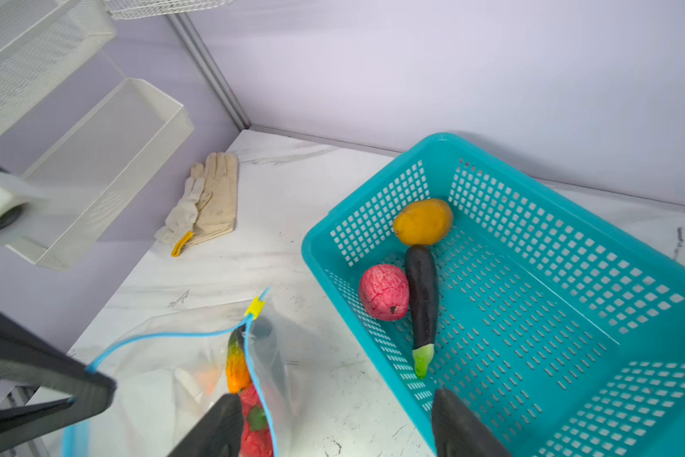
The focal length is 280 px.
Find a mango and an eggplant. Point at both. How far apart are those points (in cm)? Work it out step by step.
Mango: pixel (423, 221), depth: about 39.3 cm
Eggplant: pixel (421, 292), depth: about 36.8 cm
Offset in the image plane: about 8.8 cm
Depth offset = 39.3 - 36.8 = 2.5 cm
Total distance = sqrt(offset in the image plane^2 + depth offset^2) = sqrt(8.8^2 + 2.5^2) = 9.1 cm
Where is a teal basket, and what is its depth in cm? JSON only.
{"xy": [589, 435], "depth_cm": 24.9}
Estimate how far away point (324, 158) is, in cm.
60.4
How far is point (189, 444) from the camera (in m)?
0.070
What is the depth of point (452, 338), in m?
0.368
